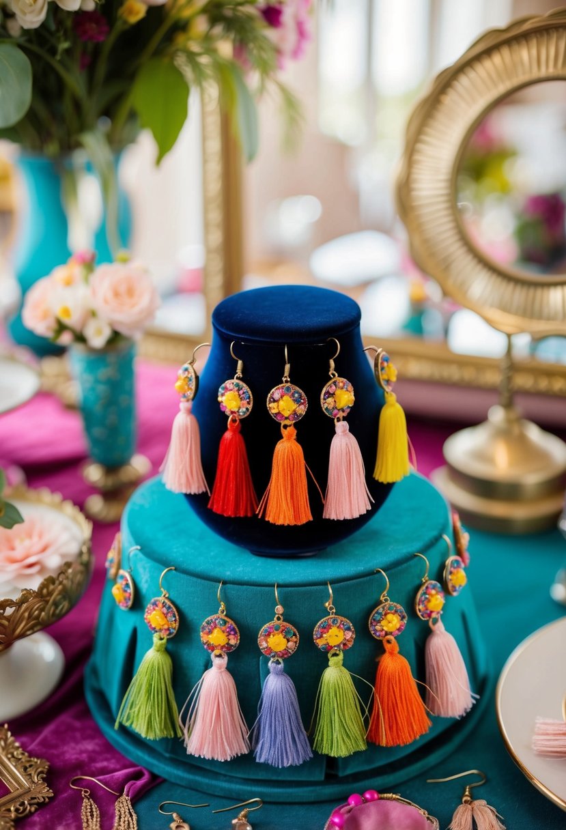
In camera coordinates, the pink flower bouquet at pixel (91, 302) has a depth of 81 cm.
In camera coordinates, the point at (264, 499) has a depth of 64 cm.
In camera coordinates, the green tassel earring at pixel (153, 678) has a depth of 66 cm.
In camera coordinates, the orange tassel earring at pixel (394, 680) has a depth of 65 cm.
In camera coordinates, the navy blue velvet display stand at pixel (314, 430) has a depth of 64 cm.
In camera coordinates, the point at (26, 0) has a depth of 70 cm.
